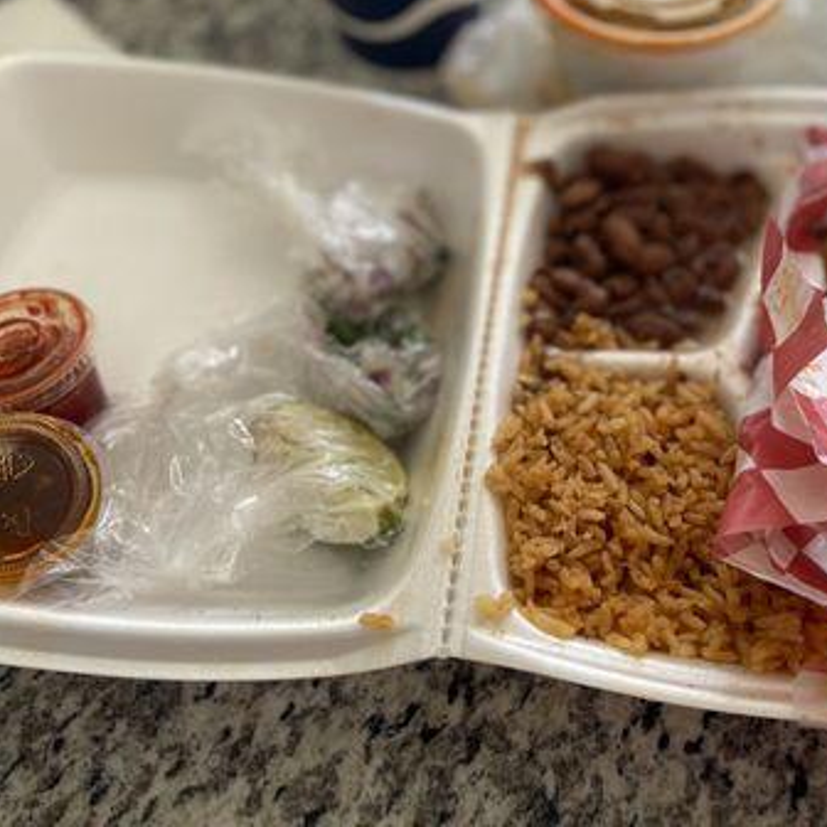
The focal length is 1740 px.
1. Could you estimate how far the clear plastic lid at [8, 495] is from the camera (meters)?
Around 0.534 m
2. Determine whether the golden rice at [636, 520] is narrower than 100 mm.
Yes
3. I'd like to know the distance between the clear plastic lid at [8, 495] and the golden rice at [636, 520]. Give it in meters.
Around 0.194 m
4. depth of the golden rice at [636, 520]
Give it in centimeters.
Around 54.6 cm
